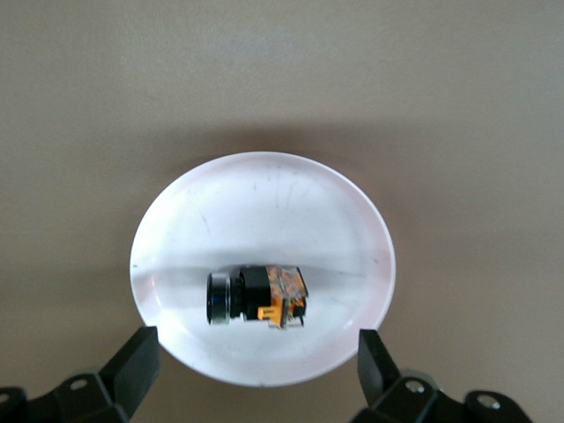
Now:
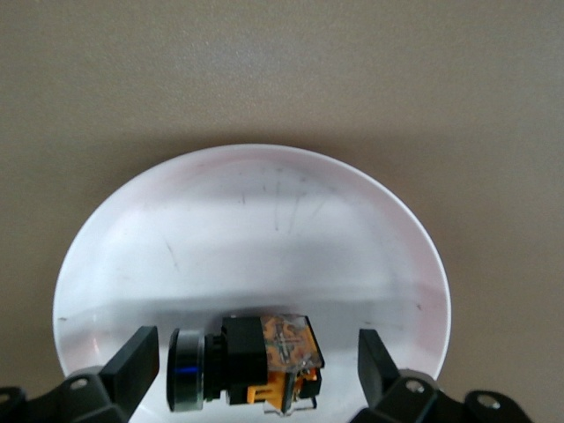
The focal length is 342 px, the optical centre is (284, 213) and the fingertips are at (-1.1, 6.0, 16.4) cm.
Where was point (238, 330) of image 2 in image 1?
[251, 274]
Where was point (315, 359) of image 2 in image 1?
[302, 291]
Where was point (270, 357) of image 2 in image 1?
[272, 290]
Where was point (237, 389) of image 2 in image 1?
[251, 309]
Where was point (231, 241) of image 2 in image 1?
[246, 214]
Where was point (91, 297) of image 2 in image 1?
[151, 252]
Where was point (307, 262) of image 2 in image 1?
[298, 229]
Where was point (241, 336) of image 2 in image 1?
[254, 278]
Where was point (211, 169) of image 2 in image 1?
[233, 166]
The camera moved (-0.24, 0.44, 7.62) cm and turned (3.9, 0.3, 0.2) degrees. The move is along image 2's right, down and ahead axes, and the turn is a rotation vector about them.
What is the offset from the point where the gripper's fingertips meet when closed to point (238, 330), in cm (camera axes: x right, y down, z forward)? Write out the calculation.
In image 1: (251, 274)
Lens distortion: small
With the camera's turn undone = (251, 274) rotated by (-3.9, -0.3, -0.2) degrees = (249, 299)
Disparity in y = 299 - 330 = -31 px
Pixels from centre = 299 - 213 = 86 px
Depth = (focal length × move down - pixels from centre × move ahead) / disparity = (342 × 0.44 - 86 × 7.62) / (-31) = (150.48 - 655.32) / (-31) = -504.84 / (-31) = 16.3 cm
Right of the camera = (x - centre x) × depth / focal length = (238 - 284) × 16.3 / 342 = -2.2 cm
Down from the camera = (y - centre y) × depth / focal length = (330 - 213) × 16.3 / 342 = 5.6 cm
Offset = (right, down, depth) - fingertips = (-2.2, 5.6, 16.3) - (-1.1, 6.0, 16.4) = (-1.1, -0.4, -0.1) cm
Between the fingers? yes
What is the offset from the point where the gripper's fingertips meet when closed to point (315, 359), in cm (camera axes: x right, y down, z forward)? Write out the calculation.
In image 1: (302, 291)
Lens distortion: small
With the camera's turn undone = (302, 291) rotated by (-3.9, -0.3, -0.2) degrees = (301, 316)
Disparity in y = 316 - 359 = -43 px
Pixels from centre = 316 - 213 = 103 px
Depth = (focal length × move down - pixels from centre × move ahead) / disparity = (342 × 0.44 - 103 × 7.62) / (-43) = (150.48 - 784.86) / (-43) = -634.38 / (-43) = 14.8 cm
Right of the camera = (x - centre x) × depth / focal length = (315 - 284) × 14.8 / 342 = 1.3 cm
Down from the camera = (y - centre y) × depth / focal length = (359 - 213) × 14.8 / 342 = 6.3 cm
Offset = (right, down, depth) - fingertips = (1.3, 6.3, 14.8) - (-1.1, 6.0, 16.4) = (2.4, 0.3, -1.6) cm
Between the fingers? maybe
